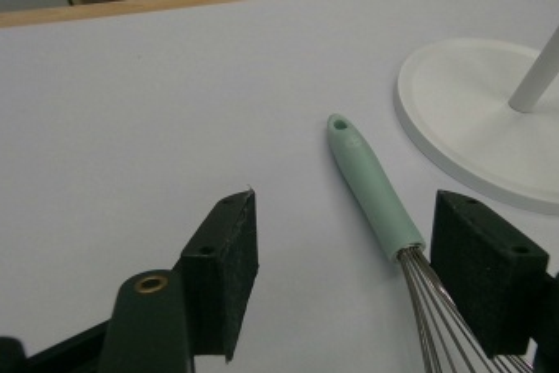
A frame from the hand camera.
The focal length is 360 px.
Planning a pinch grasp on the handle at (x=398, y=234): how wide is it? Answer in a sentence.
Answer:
The handle at (x=398, y=234) is approximately 21 mm in width.
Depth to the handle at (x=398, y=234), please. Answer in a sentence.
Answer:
Looking through the camera, the handle at (x=398, y=234) is about 189 mm away.
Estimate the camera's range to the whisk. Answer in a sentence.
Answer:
The whisk sits 172 mm from the camera.
